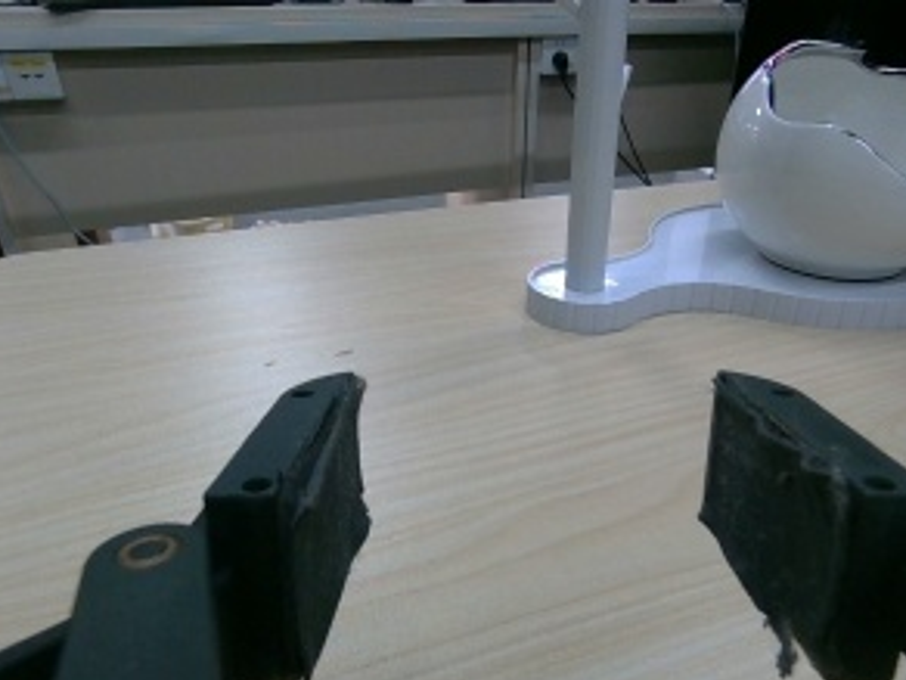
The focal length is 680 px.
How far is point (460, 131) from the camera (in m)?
1.650
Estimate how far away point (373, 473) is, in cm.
23.3
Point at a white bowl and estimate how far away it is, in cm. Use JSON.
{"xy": [867, 166], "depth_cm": 29.6}
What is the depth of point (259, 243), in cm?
43.7
